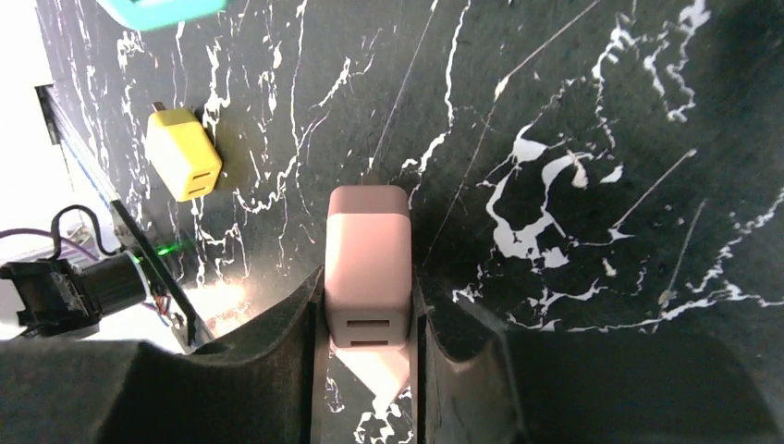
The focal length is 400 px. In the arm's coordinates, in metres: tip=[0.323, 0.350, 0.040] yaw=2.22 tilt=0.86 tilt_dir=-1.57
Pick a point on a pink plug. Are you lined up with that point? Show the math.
Pink plug: at (368, 268)
Going straight down, the gripper lands at: (410, 253)
Gap right in the image ≈ 0.018 m, after correcting for the viewing angle (in raw pixels, the point is left of the landing spot)
Gap up in the image ≈ 0.017 m, after correcting for the viewing angle (in raw pixels, the point is below the landing spot)
Image right, in the arm's axes = (cos(yaw), sin(yaw)) = (cos(2.22), sin(2.22)) = (-0.605, 0.797)
Image up, in the arm's axes = (-sin(yaw), cos(yaw)) = (-0.797, -0.605)
Move = gap right * image right + gap up * image up = 0.018 * (-0.605, 0.797) + 0.017 * (-0.797, -0.605) = (-0.024, 0.004) m
New position = tip + move = (0.323, 0.350) + (-0.024, 0.004) = (0.299, 0.354) m
Length of the move = sqrt((-0.024)^2 + 0.004^2) = 0.024 m
Lined up (within 0.02 m)? 0.024 >= 0.02, so no
